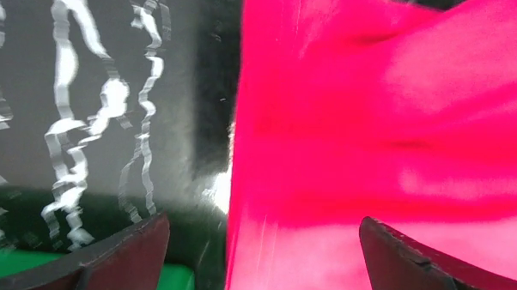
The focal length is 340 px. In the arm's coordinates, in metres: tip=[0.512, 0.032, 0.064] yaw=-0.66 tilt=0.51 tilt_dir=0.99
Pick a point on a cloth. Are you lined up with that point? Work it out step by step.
Cloth: pixel (388, 110)
Spot straight below the gripper: (267, 195)
Error right in the image ≈ 0.059 m
Error up in the image ≈ 0.046 m
Image right, in the arm's axes = (cos(yaw), sin(yaw)) = (cos(-0.66), sin(-0.66)) = (0.790, -0.613)
Image up, in the arm's axes = (-sin(yaw), cos(yaw)) = (0.613, 0.790)
Move = error right × image right + error up × image up = 0.059 × (0.790, -0.613) + 0.046 × (0.613, 0.790) = (0.075, 0.000) m
New position = tip + move = (0.512, 0.032) + (0.075, 0.000) = (0.587, 0.032) m
Distance to move = √(0.075² + 0.000²) = 0.075 m
Lined up (within 0.02 m)? 0.075 ≥ 0.02, so no
